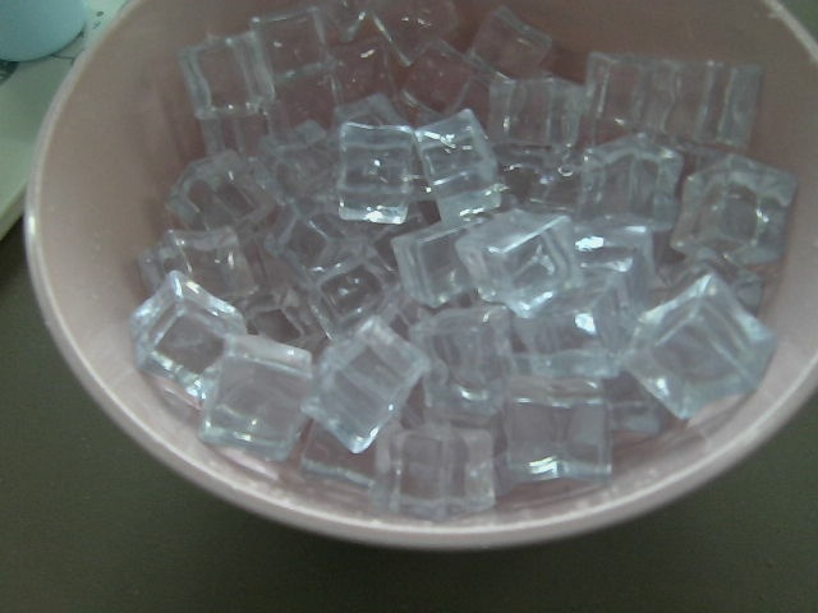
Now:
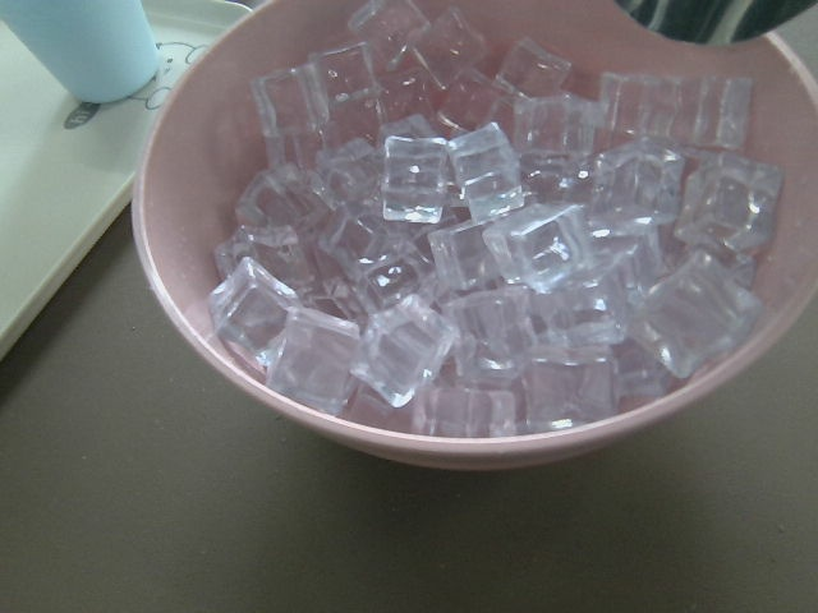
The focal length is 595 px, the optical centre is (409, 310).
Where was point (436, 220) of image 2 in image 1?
[400, 220]
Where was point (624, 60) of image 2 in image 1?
[613, 37]
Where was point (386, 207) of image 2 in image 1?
[343, 205]
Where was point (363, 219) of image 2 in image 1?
[316, 218]
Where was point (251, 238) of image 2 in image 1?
[181, 242]
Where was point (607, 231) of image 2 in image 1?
[597, 242]
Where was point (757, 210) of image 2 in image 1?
[765, 221]
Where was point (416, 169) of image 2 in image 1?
[377, 163]
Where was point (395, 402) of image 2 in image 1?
[355, 447]
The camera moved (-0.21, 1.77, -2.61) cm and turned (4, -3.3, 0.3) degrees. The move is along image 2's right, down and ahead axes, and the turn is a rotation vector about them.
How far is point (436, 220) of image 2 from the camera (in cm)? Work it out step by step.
Same point in image 1: (400, 220)
Lens distortion: small
Corrected for the turn = (400, 220) rotated by (-4, 3.3, -0.3) degrees = (434, 262)
Shift in y = 262 − 220 = 42 px
Pixels from centre = 262 − 310 = -48 px
Depth = (focal length × move down − pixels from centre × move ahead) / shift = (595 × 1.77 − (-48) × (-2.61)) / 42 = (1053.15 − 125.28) / 42 = 927.87 / 42 = 22.1 cm
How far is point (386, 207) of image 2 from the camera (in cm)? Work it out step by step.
Same point in image 1: (343, 205)
Lens distortion: small
Corrected for the turn = (343, 205) rotated by (-4, 3.3, -0.3) degrees = (378, 248)
Shift in y = 248 − 207 = 41 px
Pixels from centre = 248 − 310 = -62 px
Depth = (focal length × move down − pixels from centre × move ahead) / shift = (595 × 1.77 − (-62) × (-2.61)) / 41 = (1053.15 − 161.82) / 41 = 891.33 / 41 = 21.7 cm
